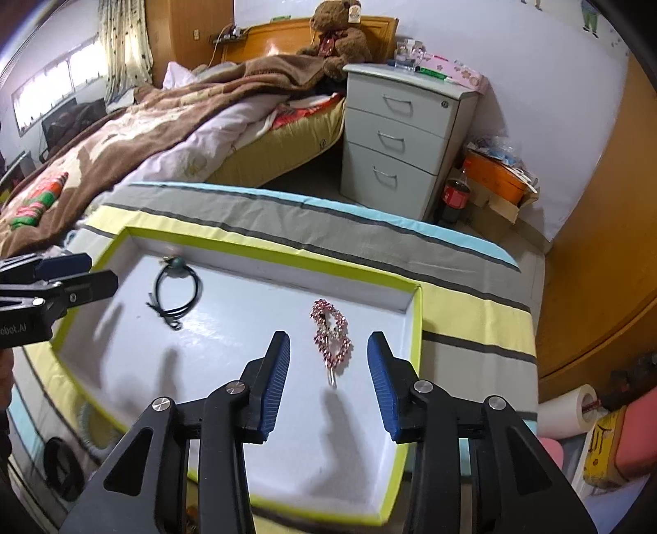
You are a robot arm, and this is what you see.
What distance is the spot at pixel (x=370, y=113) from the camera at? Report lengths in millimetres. 721 millimetres
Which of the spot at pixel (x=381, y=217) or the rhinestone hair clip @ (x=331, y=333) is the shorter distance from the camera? The rhinestone hair clip @ (x=331, y=333)
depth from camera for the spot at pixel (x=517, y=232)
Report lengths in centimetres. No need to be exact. 100 centimetres
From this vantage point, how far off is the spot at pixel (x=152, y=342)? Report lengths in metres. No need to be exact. 0.16 metres
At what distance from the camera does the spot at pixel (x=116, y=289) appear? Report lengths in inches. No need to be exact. 5 inches
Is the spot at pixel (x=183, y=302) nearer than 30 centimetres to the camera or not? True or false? True
